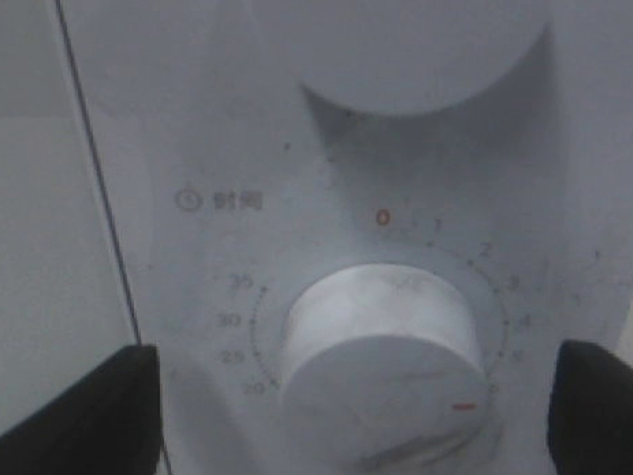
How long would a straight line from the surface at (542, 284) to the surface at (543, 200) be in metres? Roughly 0.018 metres in a straight line.
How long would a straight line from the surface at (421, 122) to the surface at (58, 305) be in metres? Roughly 0.076 metres in a straight line.
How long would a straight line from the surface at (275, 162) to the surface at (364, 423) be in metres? Roughly 0.048 metres in a straight line.
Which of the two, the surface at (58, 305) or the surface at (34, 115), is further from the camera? I think the surface at (58, 305).
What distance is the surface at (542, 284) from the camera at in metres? Maybe 0.121 metres.
